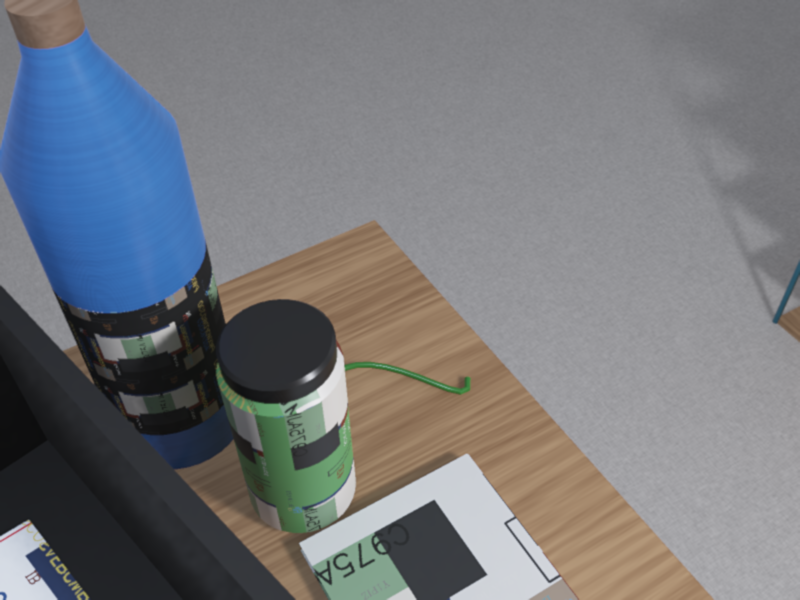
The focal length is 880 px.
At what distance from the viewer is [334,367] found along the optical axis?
1.520ft

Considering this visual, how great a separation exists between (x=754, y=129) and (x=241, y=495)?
7.044 feet

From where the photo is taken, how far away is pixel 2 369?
535 millimetres

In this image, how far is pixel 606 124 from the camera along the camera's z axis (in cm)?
237.4

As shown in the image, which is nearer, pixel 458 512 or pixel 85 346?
pixel 85 346

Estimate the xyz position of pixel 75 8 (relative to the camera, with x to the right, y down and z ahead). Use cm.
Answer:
(-14.2, -12.7, 38.4)

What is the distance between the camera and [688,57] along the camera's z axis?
101.97 inches

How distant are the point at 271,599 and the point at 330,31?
8.414 feet

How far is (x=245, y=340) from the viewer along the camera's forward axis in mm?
460

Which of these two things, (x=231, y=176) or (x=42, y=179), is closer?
(x=42, y=179)

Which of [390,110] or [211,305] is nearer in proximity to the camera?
[211,305]

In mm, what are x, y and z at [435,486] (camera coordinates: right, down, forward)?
(23, 118, 559)

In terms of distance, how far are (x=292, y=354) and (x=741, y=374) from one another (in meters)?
1.541

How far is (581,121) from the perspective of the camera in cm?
238.5

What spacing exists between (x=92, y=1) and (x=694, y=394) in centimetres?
226.3

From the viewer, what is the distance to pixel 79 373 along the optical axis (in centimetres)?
42.1

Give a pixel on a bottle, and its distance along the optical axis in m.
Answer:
(116,231), 0.429 m

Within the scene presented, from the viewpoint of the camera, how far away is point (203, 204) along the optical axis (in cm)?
217.7
